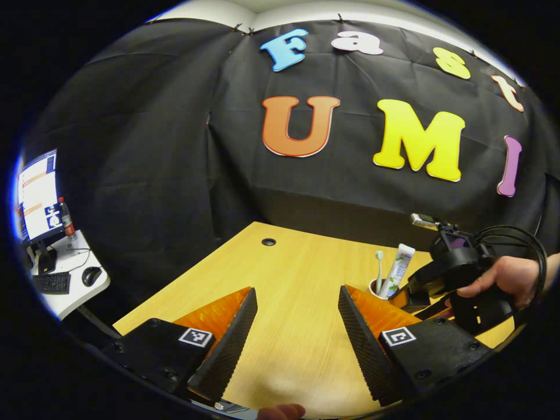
(1) Along the viewing direction, how far away is the surface at (402, 132)? Measure in inches.
Solution: 18.9 in.
(2) Along the viewing direction, how far away is the surface at (350, 345)? Measure in inches.
Solution: 10.0 in.
(3) Along the viewing direction, how far away is the surface at (448, 206)? Measure in inches.
Solution: 18.5 in.
